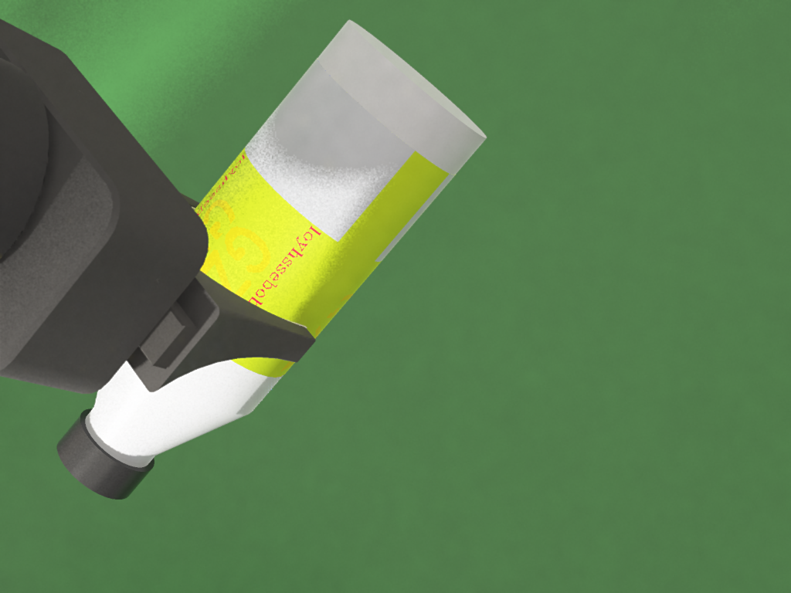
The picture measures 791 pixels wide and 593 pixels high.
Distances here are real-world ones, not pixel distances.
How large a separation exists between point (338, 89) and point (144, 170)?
78 mm

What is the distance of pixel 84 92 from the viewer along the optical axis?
33.6 centimetres

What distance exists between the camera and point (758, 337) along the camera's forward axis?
4.860ft

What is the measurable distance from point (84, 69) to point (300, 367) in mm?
499

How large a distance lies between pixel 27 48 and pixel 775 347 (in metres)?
1.27

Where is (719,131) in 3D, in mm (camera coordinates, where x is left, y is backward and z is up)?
(-396, -1547, 201)

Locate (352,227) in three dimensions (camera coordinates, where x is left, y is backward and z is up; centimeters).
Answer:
(1.3, -37.9, 2.1)

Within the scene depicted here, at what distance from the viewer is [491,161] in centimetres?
156.8

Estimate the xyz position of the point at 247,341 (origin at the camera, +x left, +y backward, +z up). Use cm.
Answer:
(4.2, -35.8, -1.3)

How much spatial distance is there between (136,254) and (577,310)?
1.25 meters

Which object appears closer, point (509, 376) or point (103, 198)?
point (103, 198)

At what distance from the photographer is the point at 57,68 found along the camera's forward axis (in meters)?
0.34

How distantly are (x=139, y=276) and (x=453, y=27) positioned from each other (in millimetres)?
1366

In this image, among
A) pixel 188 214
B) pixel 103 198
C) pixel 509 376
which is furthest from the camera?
pixel 509 376

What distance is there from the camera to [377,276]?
154.7 centimetres

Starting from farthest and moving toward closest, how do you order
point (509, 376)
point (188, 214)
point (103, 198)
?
point (509, 376)
point (188, 214)
point (103, 198)

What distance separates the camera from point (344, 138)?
0.37 m

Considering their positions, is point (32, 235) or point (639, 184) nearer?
point (32, 235)

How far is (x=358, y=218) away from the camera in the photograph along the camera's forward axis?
0.38 metres

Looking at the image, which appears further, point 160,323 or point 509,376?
point 509,376

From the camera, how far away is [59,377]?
1.011 feet

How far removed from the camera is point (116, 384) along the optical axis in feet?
1.32

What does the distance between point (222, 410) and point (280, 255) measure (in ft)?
0.18
